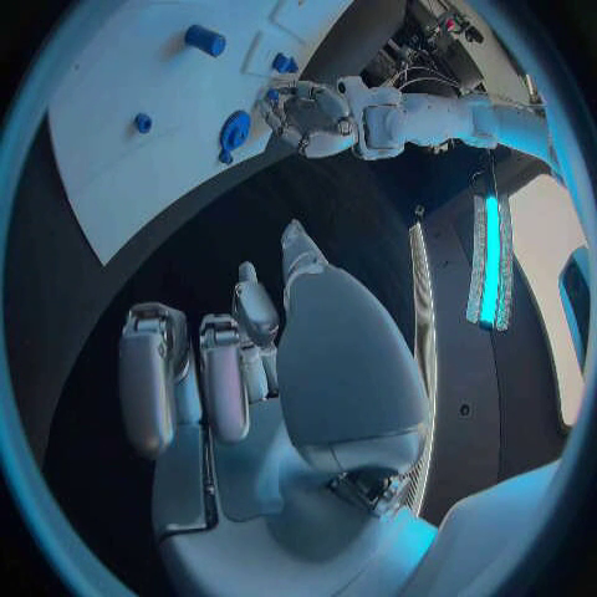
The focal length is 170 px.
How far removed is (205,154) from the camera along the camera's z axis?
20.3 centimetres

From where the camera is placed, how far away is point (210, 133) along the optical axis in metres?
0.18

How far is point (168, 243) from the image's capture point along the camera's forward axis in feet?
0.87

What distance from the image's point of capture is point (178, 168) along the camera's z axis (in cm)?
17.2

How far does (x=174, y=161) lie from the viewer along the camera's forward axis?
157mm

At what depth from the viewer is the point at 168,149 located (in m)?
0.14

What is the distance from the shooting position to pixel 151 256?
0.789 feet

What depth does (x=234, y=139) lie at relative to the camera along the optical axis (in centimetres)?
21.6

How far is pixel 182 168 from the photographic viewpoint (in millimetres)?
178
